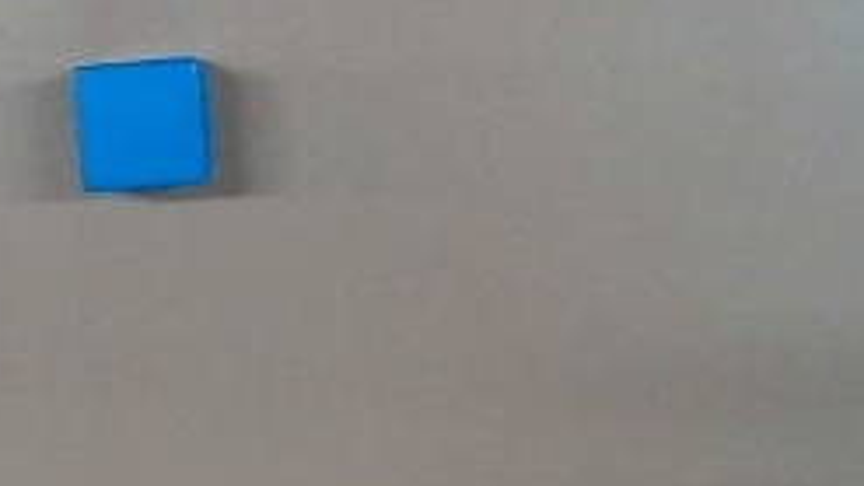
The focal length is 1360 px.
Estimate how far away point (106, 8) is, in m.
0.564
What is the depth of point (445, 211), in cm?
57.2
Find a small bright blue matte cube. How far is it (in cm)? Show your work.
Position in the image: (141, 110)
Endpoints: (137, 60), (148, 189)
Apparent span = √((148 − 137)² + (189 − 60)²) = 129 px
Physical span ≈ 5.0 cm
Distance from the camera = focal length × physical span ÷ apparent span = 1360 × 5.0 ÷ 129 = 52.7 cm
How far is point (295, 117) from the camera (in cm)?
56.9
